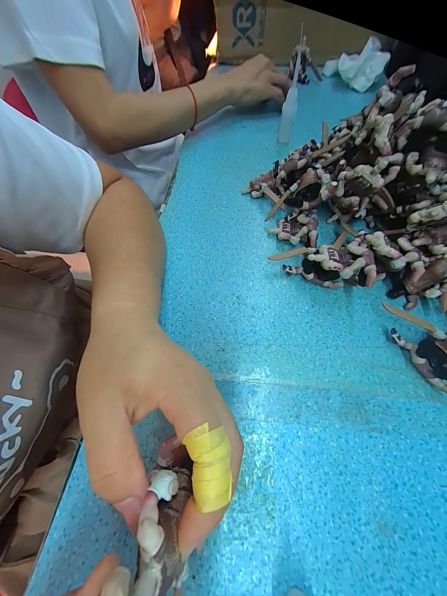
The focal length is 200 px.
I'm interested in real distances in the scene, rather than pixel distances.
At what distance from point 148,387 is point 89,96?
0.35m

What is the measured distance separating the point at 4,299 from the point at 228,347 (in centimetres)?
18.9

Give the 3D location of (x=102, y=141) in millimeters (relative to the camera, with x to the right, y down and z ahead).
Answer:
(-178, -230, 299)

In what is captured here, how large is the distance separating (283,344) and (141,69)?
1.736ft

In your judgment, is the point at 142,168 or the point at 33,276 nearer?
the point at 33,276

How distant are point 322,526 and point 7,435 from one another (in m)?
0.24

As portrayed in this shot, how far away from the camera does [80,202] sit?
0.656ft

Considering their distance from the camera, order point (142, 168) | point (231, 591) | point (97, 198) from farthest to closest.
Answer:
point (142, 168)
point (97, 198)
point (231, 591)

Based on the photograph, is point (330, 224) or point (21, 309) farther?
point (330, 224)

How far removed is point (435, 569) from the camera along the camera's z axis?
141 millimetres

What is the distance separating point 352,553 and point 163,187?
57.6 cm

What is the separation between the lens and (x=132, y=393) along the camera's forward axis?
10.7cm

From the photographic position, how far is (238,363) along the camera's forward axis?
20.6 cm

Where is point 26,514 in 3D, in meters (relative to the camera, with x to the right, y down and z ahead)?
(-0.259, 0.286, 0.267)

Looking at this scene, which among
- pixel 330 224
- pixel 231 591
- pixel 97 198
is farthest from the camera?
pixel 330 224

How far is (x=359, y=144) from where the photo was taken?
22.1 centimetres

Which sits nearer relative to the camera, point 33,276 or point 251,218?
point 33,276

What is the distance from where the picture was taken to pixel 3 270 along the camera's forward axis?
151mm

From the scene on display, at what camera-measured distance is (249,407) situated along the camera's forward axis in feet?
0.62

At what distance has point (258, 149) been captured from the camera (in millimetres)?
348

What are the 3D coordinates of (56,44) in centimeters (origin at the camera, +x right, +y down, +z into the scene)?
(-18.9, -28.6, 22.9)

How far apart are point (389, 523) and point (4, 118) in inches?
16.25

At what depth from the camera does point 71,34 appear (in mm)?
239
